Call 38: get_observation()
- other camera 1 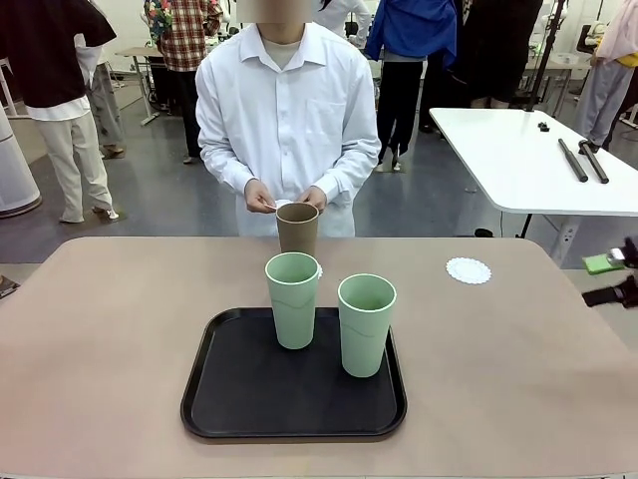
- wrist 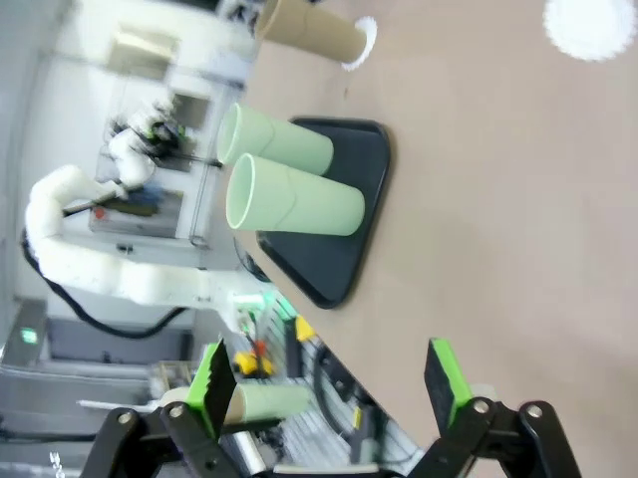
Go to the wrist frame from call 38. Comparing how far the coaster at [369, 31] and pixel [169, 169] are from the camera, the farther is pixel [169, 169].
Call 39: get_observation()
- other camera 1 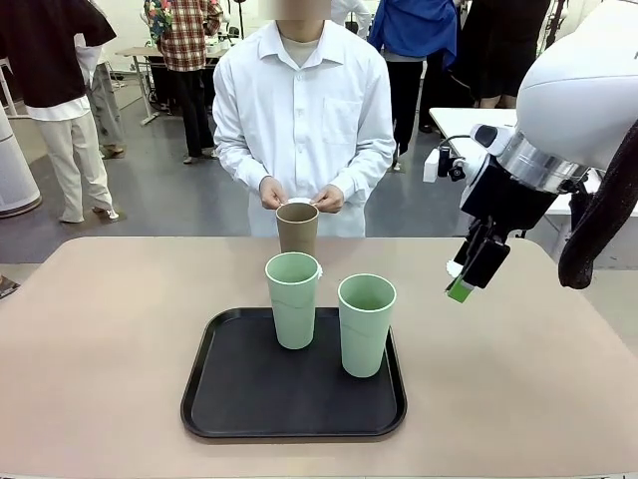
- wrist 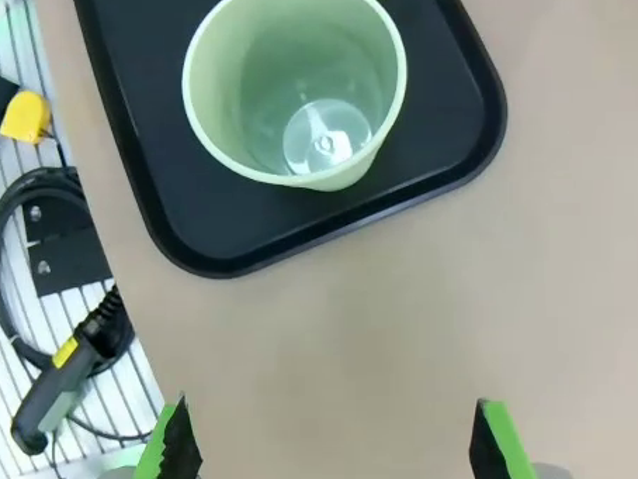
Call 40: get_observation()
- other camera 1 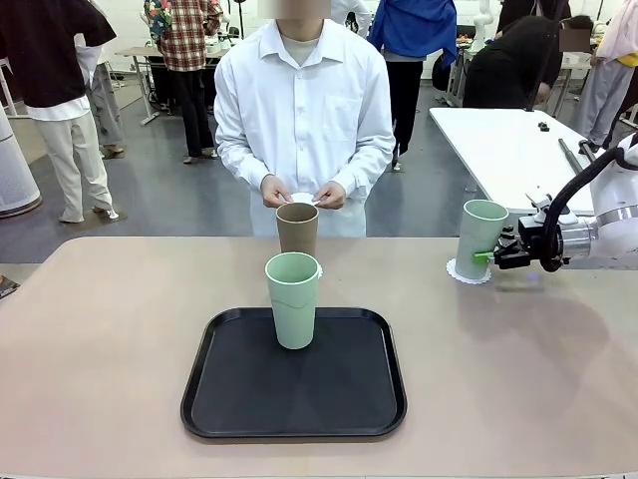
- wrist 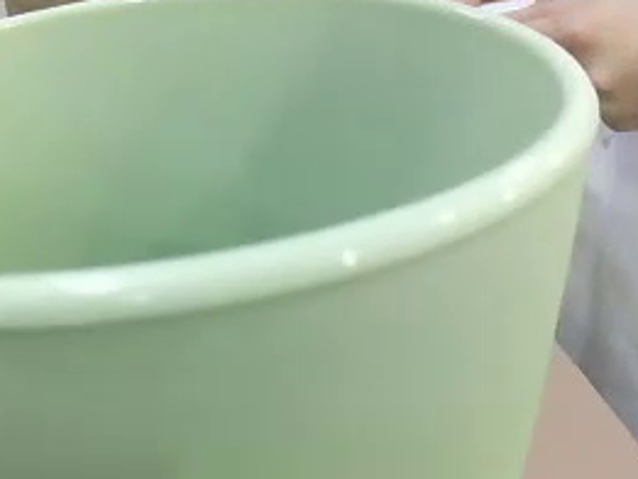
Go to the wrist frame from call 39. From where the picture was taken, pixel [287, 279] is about 13.7 inches away.
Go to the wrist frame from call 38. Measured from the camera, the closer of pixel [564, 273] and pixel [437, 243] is pixel [564, 273].
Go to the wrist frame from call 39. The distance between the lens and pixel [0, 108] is 20.3 inches.
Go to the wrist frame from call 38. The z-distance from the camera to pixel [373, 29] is 19.0 inches.
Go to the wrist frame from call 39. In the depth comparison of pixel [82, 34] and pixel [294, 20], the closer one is pixel [294, 20].
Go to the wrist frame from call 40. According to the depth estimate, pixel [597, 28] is 16.6 inches from the camera.
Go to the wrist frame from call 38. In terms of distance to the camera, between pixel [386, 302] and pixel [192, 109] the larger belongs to pixel [192, 109].
